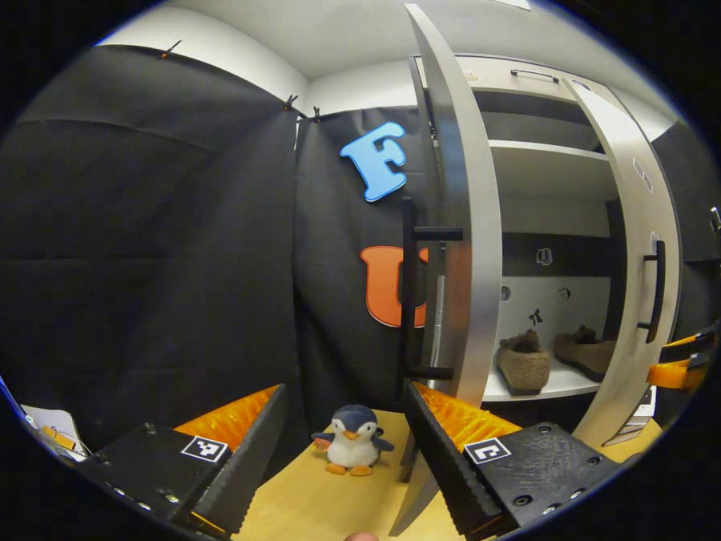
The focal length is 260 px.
How much distance separates the camera from the point at (x=150, y=347) in millimetres? A rough figure will do. Answer in JSON.
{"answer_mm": 451}
Depth reading at the point at (x=336, y=186) in millimetres? A rough figure will do. Answer in JSON.
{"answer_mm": 883}
Tell me if the point at (x=163, y=345) is beyond 900 millimeters from the camera. Answer in JSON.
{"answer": false}
